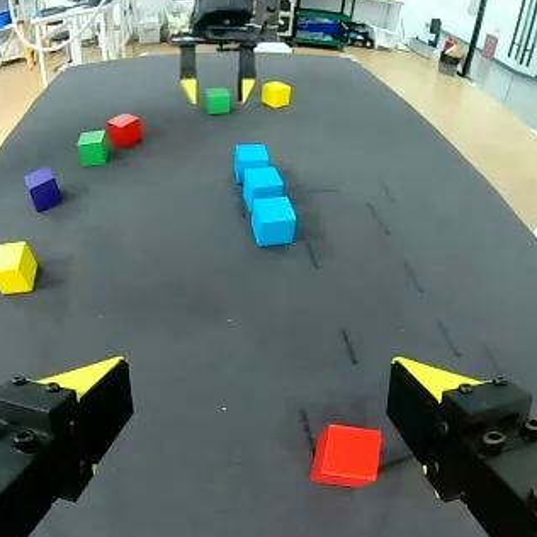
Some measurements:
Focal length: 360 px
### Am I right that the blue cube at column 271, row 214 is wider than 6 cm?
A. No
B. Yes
A

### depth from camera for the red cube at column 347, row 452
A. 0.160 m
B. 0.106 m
A

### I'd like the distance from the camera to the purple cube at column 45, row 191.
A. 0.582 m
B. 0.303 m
B

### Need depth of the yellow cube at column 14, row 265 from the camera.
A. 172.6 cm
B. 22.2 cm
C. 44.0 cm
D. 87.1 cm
B

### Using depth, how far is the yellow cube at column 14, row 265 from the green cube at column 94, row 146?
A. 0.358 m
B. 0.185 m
B

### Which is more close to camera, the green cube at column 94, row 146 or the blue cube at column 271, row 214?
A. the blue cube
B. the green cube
A

